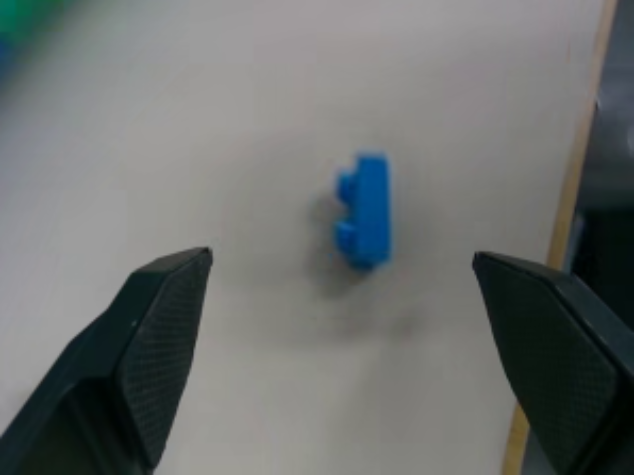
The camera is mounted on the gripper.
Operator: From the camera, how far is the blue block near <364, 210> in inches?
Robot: Estimated at 4.7 inches.
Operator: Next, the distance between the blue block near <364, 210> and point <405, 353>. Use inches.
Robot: Roughly 1.7 inches.
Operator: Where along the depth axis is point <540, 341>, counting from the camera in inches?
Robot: It's about 2.9 inches away.
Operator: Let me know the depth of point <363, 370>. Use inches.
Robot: The camera is 4.5 inches from point <363, 370>.
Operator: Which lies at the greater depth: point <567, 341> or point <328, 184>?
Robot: It's point <328, 184>.
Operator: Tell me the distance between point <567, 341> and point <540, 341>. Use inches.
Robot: Around 0.3 inches, point to point.
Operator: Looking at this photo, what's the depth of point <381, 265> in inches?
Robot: 4.9 inches from the camera.
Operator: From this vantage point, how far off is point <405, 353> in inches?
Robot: Maybe 4.5 inches.
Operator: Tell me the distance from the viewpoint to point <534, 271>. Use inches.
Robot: Close to 3.0 inches.
